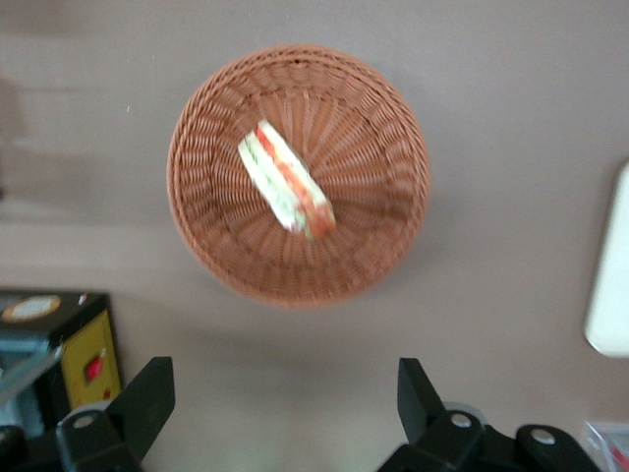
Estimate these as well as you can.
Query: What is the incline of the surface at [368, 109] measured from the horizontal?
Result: About 56°
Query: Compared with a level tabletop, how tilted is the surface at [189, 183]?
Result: About 63°
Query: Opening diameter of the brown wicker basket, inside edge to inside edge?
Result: About 11 inches
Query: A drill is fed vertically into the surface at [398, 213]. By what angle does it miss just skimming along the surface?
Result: About 35°
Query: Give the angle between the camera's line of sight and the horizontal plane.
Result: About 73°
